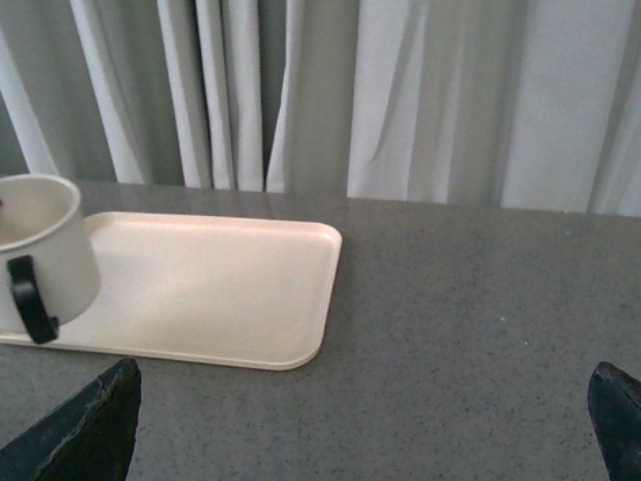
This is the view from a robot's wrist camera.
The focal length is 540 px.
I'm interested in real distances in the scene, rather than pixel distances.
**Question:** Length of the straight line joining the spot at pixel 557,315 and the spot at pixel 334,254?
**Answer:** 22.5 cm

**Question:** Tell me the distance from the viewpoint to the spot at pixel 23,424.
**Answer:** 39.1 cm

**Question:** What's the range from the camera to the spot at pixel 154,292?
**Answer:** 52.7 cm

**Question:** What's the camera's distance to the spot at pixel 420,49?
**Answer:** 55.5 cm

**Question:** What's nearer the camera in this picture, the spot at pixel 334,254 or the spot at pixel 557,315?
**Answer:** the spot at pixel 557,315

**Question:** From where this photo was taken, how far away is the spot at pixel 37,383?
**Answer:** 42.7 cm

